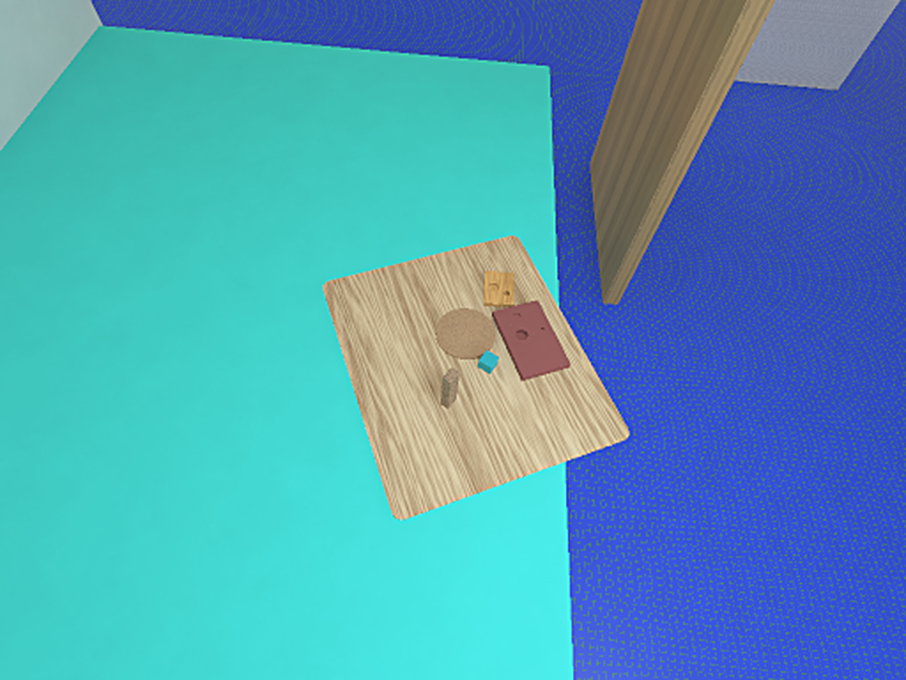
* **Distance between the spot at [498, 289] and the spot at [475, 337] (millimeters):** 109 millimeters
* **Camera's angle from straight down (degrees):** 32°
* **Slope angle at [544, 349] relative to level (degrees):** 0°
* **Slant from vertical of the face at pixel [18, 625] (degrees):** 90°
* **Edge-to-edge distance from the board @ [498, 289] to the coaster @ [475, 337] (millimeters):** 17 millimeters
